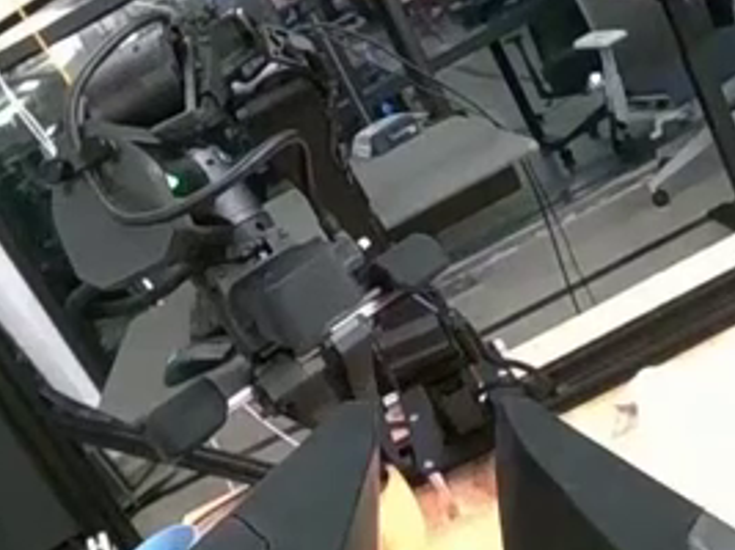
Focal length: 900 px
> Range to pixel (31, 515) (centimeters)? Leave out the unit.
340.7
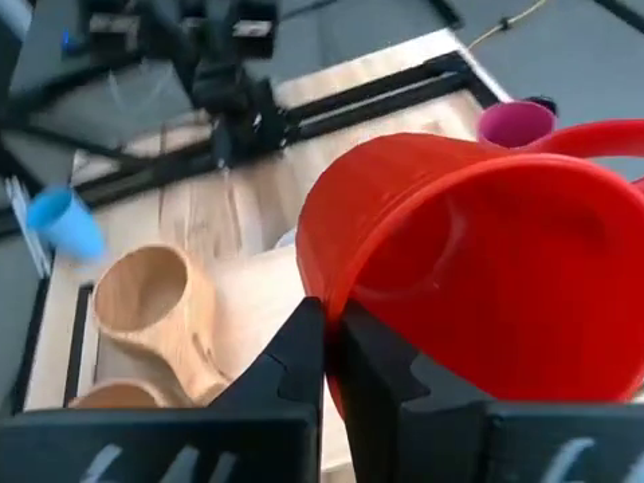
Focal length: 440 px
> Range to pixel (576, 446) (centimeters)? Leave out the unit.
3.7
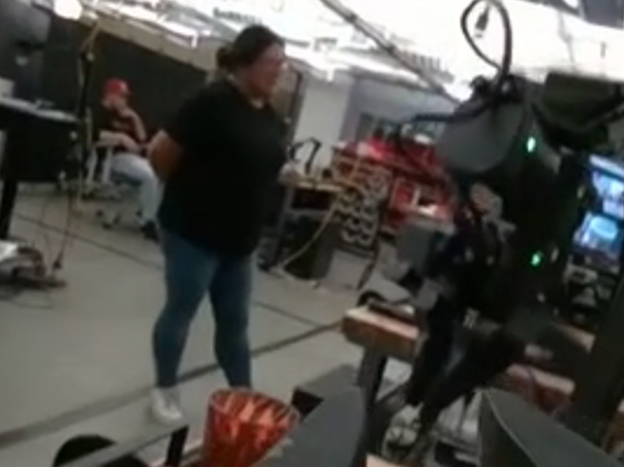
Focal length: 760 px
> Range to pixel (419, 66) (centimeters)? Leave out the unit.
576.6
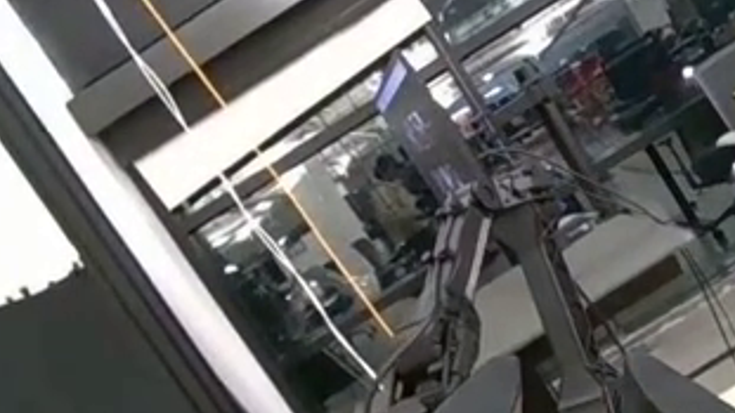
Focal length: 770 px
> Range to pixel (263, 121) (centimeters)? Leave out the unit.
399.5
